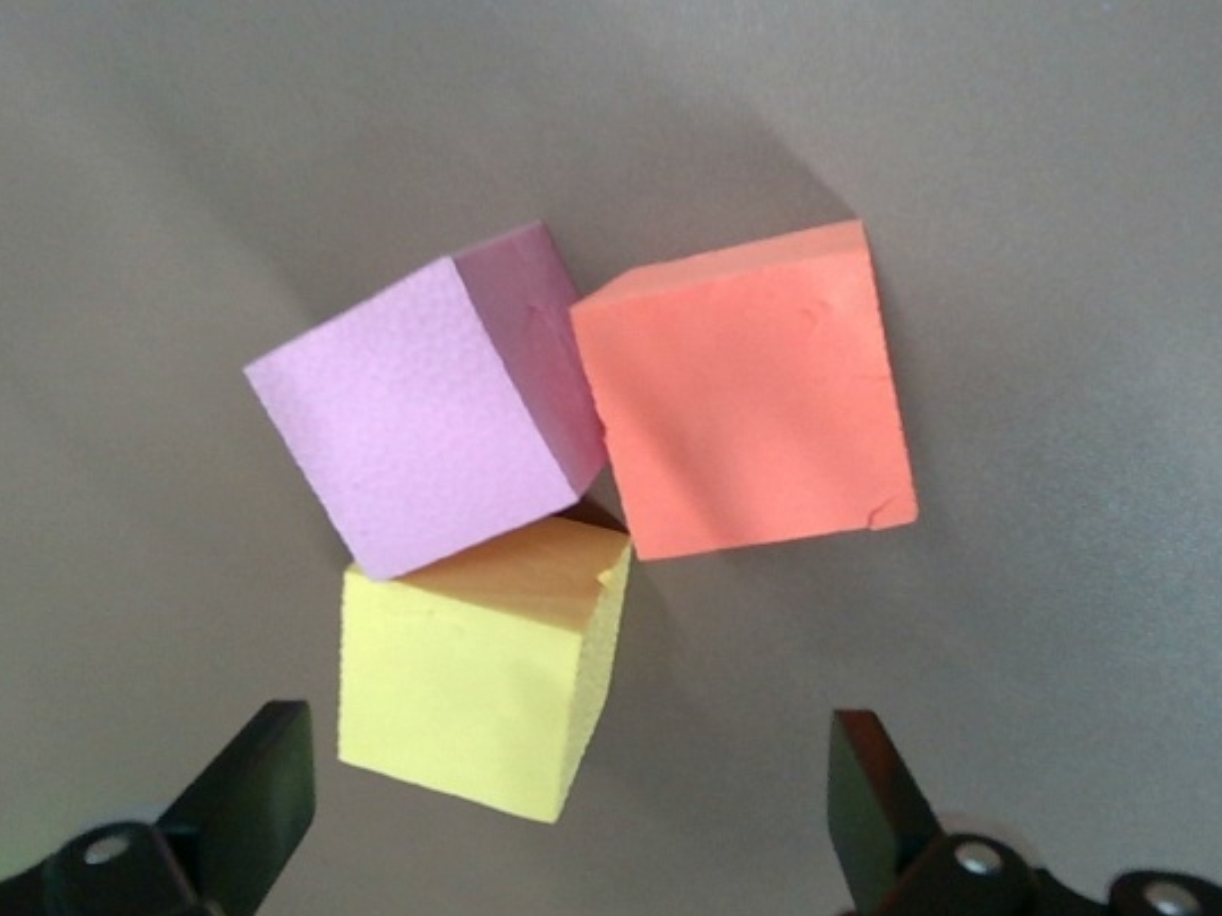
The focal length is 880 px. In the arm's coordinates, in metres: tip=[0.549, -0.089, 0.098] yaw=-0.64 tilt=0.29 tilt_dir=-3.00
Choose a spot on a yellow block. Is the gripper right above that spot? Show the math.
Yellow block: at (477, 656)
Where the gripper would land: (665, 532)
Offset right in the picture ≈ -0.037 m
Offset up in the picture ≈ -0.010 m
Picture right, in the arm's axes = (cos(yaw), sin(yaw)) = (cos(-0.64), sin(-0.64)) = (0.802, -0.597)
Picture up, in the arm's axes = (-sin(yaw), cos(yaw)) = (0.597, 0.802)
Move = offset right × picture right + offset up × picture up = -0.037 × (0.802, -0.597) + (-0.010) × (0.597, 0.802) = (-0.036, 0.014) m
Target = tip + move = (0.549, -0.089) + (-0.036, 0.014) = (0.513, -0.075) m
Distance to move = √((-0.036)² + 0.014²) = 0.039 m
Lined up (within 0.02 m)? 0.039 ≥ 0.02, so no
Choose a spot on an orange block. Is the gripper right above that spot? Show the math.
Orange block: at (735, 366)
Where the gripper would land: (665, 532)
Offset right in the picture ≈ 0.026 m
Offset up in the picture ≈ 0.066 m
Picture right, in the arm's axes = (cos(yaw), sin(yaw)) = (cos(-0.64), sin(-0.64)) = (0.802, -0.597)
Picture up, in the arm's axes = (-sin(yaw), cos(yaw)) = (0.597, 0.802)
Move = offset right × picture right + offset up × picture up = 0.026 × (0.802, -0.597) + 0.066 × (0.597, 0.802) = (0.060, 0.037) m
Target = tip + move = (0.549, -0.089) + (0.060, 0.037) = (0.609, -0.052) m
Distance to move = √(0.060² + 0.037²) = 0.070 m
Lined up (within 0.02 m)? 0.070 ≥ 0.02, so no
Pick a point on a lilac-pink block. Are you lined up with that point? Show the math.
Lilac-pink block: at (431, 411)
Where the gripper would land: (665, 532)
Offset right in the picture ≈ -0.041 m
Offset up in the picture ≈ 0.054 m
Picture right, in the arm's axes = (cos(yaw), sin(yaw)) = (cos(-0.64), sin(-0.64)) = (0.802, -0.597)
Picture up, in the arm's axes = (-sin(yaw), cos(yaw)) = (0.597, 0.802)
Move = offset right × picture right + offset up × picture up = -0.041 × (0.802, -0.597) + 0.054 × (0.597, 0.802) = (-0.001, 0.068) m
Target = tip + move = (0.549, -0.089) + (-0.001, 0.068) = (0.548, -0.021) m
Distance to move = √((-0.001)² + 0.068²) = 0.068 m
Lined up (within 0.02 m)? 0.068 ≥ 0.02, so no
